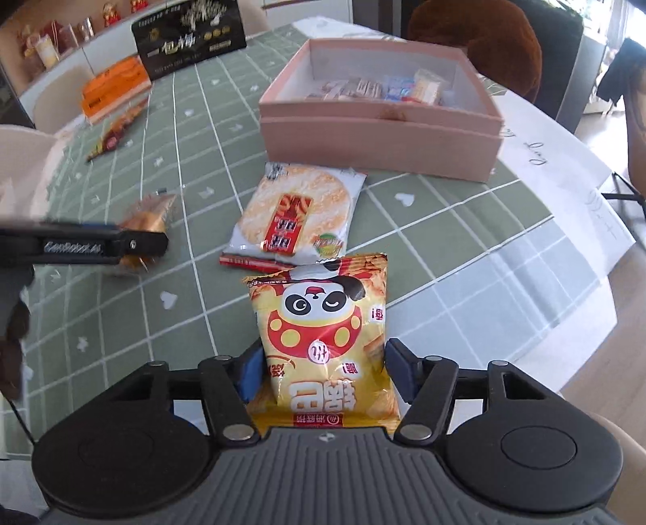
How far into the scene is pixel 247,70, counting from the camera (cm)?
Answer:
41.7 cm
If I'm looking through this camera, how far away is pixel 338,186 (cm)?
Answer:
22.2 cm
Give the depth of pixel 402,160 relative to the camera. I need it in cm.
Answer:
23.6 cm
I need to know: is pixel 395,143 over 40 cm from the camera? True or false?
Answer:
false
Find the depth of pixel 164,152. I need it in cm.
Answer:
30.8 cm
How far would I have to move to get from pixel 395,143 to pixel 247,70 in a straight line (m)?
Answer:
0.364 m
